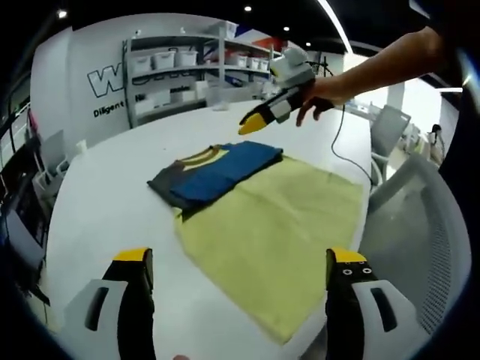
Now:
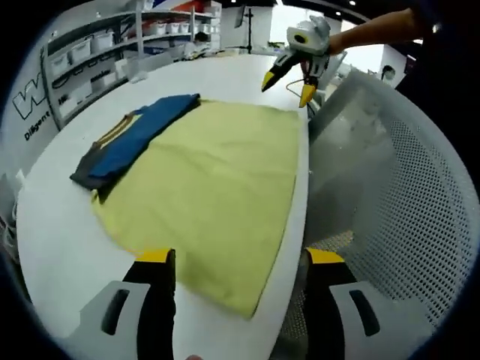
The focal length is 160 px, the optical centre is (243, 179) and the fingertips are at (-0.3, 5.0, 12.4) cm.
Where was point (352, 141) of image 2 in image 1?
[398, 223]
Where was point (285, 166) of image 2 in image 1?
[343, 236]
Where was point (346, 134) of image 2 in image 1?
[396, 214]
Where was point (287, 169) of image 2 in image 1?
[344, 239]
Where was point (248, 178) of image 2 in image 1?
[313, 240]
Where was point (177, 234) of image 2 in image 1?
[250, 270]
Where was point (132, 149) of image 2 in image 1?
[219, 185]
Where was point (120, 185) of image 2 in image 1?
[204, 213]
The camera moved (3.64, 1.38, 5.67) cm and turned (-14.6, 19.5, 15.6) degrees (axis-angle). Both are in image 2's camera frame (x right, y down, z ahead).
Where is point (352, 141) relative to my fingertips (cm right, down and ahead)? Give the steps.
In image 1: (398, 223)
Lens distortion: too large to triangulate
Estimated depth ≈ 19.4 cm
Right of the camera ≈ 16.3 cm
Down from the camera ≈ -5.7 cm
Offset = (right, down, depth) - fingertips = (16.3, -5.7, 19.4) - (-0.3, 5.0, 12.4) = (16.6, -10.7, 7.0) cm
Between the fingers? no
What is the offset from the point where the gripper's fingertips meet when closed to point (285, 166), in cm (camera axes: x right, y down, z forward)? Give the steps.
In image 1: (343, 236)
Lens distortion: too large to triangulate
Estimated depth ≈ 21.5 cm
Right of the camera ≈ 5.8 cm
Down from the camera ≈ -1.8 cm
Offset = (right, down, depth) - fingertips = (5.8, -1.8, 21.5) - (-0.3, 5.0, 12.4) = (6.1, -6.8, 9.1) cm
Between the fingers? no
